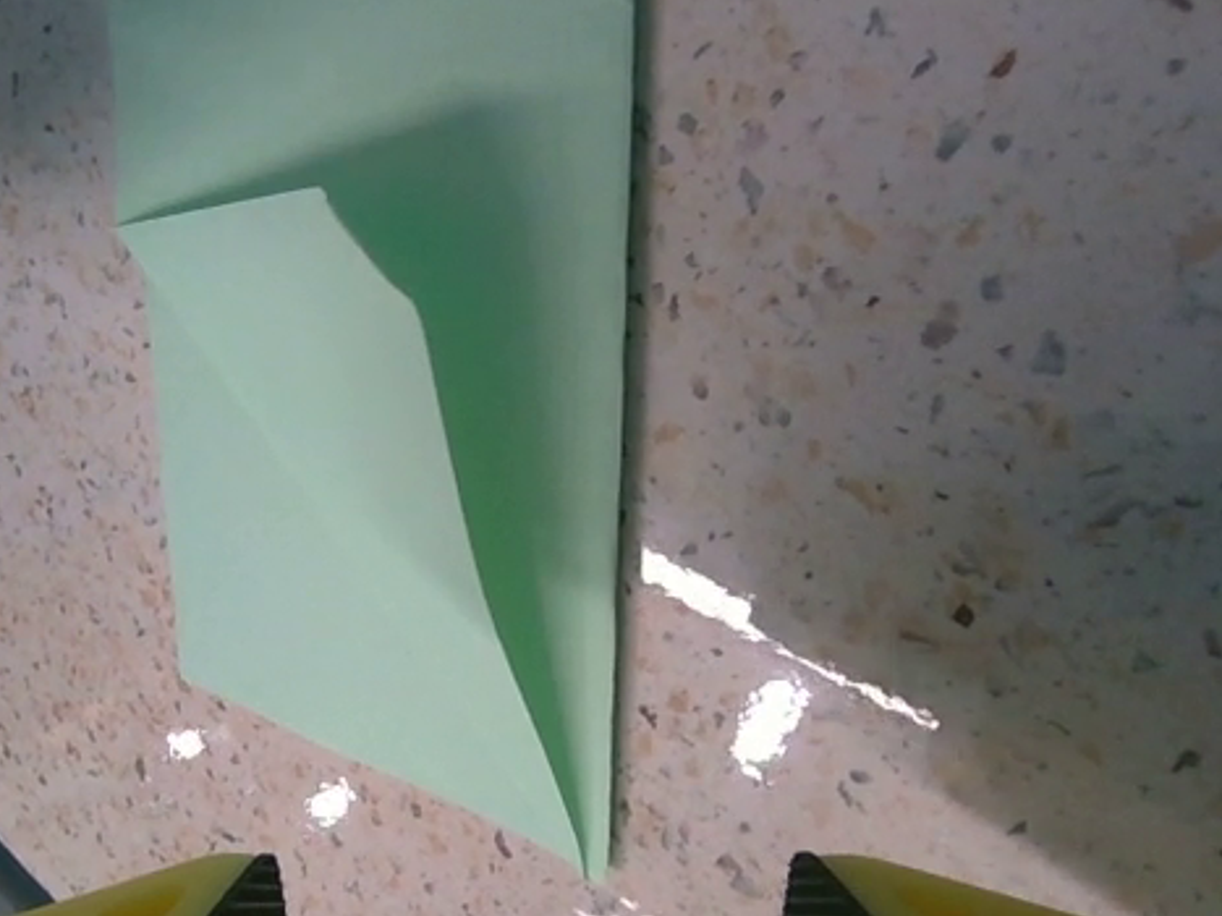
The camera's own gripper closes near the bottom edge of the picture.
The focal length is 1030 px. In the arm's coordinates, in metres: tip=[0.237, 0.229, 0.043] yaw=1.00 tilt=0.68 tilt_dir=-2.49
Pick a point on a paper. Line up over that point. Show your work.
Paper: at (372, 82)
Where the gripper would land: (719, 757)
Offset right in the image: about -0.050 m
Offset up in the image: about 0.080 m
Image right, in the arm's axes = (cos(yaw), sin(yaw)) = (cos(1.00), sin(1.00)) = (0.540, 0.841)
Image up, in the arm's axes = (-sin(yaw), cos(yaw)) = (-0.841, 0.540)
Move = offset right * image right + offset up * image up = -0.050 * (0.540, 0.841) + 0.080 * (-0.841, 0.540) = (-0.094, 0.001) m
Target = tip + move = (0.237, 0.229) + (-0.094, 0.001) = (0.143, 0.230) m
Length of the move = sqrt((-0.094)^2 + 0.001^2) = 0.094 m
Lined up before the move (within 0.02 m)? 0.094 >= 0.02, so no
